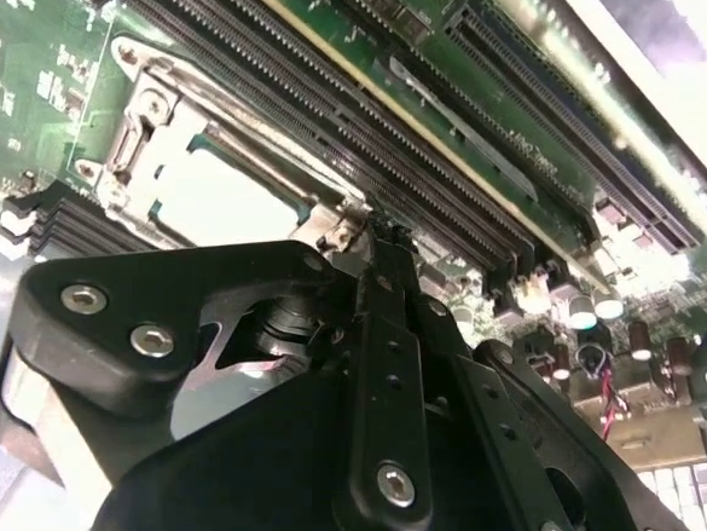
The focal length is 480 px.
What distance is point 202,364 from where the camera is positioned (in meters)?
0.091

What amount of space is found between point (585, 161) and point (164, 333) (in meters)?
0.103

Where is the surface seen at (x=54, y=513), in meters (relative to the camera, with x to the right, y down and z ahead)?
(-0.110, 0.091, 0.172)

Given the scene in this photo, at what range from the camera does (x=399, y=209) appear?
0.152 meters

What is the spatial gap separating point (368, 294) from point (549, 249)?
61 mm

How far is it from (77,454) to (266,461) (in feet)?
0.085

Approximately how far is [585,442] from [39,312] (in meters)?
0.100

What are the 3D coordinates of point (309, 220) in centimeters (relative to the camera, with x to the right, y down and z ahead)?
(-1.4, -1.4, 15.6)

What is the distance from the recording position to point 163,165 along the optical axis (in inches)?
5.95

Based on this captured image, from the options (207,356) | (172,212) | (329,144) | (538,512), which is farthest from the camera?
(172,212)

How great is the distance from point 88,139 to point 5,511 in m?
0.133

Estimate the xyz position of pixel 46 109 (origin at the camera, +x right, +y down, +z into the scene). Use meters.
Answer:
(-0.099, -0.050, 0.153)

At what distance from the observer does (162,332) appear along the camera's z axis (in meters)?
0.072

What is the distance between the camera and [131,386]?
65 mm

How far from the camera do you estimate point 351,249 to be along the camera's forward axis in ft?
0.516

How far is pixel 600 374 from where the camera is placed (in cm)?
16.3

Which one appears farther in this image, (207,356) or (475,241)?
(475,241)

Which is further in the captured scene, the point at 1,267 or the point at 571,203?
the point at 1,267

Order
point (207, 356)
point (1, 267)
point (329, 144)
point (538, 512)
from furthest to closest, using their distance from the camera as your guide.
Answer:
point (1, 267) > point (329, 144) > point (207, 356) > point (538, 512)

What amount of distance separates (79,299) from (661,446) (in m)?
0.186

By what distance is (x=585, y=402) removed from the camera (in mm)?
182

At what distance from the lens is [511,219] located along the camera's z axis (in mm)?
141

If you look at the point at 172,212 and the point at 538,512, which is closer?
the point at 538,512
